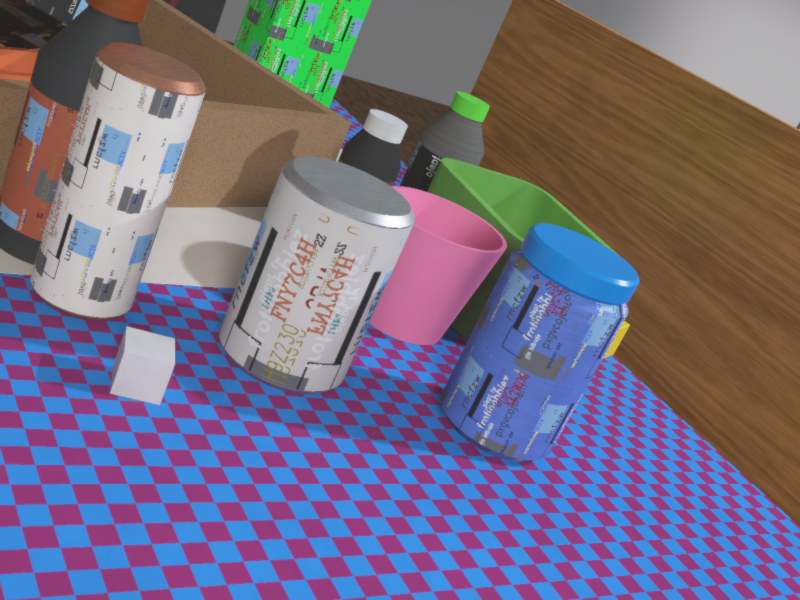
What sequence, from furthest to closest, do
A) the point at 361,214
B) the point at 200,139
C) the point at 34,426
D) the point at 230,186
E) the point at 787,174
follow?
the point at 787,174 → the point at 230,186 → the point at 200,139 → the point at 361,214 → the point at 34,426

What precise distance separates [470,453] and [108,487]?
215 mm

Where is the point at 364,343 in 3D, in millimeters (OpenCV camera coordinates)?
(-22, 27, 617)

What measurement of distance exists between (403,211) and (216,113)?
21.3cm

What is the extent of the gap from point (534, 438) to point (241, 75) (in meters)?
0.434

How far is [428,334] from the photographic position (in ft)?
2.112

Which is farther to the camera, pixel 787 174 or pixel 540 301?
pixel 787 174

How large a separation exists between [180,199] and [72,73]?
19.3cm

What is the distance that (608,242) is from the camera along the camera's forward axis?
112.9cm

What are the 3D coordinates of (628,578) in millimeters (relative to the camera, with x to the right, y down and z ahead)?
(116, 141, 501)

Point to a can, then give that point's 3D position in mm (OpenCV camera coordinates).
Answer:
(116, 181), at (-135, -57, 472)

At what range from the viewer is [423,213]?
2.228 feet

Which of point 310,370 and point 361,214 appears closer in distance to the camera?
point 361,214

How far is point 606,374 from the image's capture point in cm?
73.7

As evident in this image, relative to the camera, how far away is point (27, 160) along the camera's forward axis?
51.6cm

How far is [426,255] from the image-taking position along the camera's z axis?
1.993 feet

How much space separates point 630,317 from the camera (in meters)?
1.091

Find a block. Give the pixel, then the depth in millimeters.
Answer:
(143, 366), 457 millimeters

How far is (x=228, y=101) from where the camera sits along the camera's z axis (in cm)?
83.6
